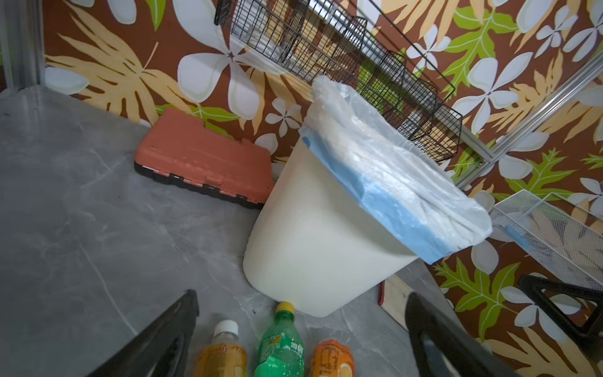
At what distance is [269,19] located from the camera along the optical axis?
1.404ft

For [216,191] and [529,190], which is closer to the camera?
[216,191]

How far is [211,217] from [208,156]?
0.119m

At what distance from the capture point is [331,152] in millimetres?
191

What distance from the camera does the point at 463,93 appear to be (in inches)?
23.62

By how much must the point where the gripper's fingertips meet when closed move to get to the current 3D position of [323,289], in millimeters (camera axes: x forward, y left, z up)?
(226, -36, -95)

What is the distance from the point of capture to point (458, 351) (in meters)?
0.064

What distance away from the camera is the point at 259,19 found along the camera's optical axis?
425 mm

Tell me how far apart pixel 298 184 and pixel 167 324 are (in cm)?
18.7

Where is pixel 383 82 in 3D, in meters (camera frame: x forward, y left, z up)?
(0.542, -0.213, 0.249)

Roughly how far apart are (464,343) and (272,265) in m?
0.268

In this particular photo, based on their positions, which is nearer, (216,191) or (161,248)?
(161,248)

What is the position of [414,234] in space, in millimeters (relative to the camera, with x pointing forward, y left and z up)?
(201, -108, -43)

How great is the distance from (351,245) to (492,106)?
0.713 metres

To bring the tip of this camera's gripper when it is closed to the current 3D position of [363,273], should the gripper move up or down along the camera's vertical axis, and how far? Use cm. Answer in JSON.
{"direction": "down", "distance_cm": 6.1}

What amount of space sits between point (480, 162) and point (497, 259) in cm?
31.6

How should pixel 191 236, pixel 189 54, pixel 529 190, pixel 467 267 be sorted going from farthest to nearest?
pixel 467 267 > pixel 529 190 > pixel 189 54 > pixel 191 236

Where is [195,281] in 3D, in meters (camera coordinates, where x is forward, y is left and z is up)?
(0.317, 0.157, -0.133)

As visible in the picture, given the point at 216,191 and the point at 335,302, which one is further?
the point at 216,191

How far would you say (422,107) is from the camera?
1.914 ft

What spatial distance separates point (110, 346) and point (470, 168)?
1.037 m

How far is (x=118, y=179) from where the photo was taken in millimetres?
363

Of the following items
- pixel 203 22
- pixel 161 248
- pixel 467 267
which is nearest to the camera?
pixel 161 248

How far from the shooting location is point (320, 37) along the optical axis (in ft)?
1.523

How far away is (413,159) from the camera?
7.77 inches

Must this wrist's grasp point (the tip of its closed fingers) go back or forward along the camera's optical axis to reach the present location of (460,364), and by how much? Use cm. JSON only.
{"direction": "back", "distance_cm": 3.3}

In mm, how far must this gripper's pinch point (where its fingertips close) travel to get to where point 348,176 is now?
118
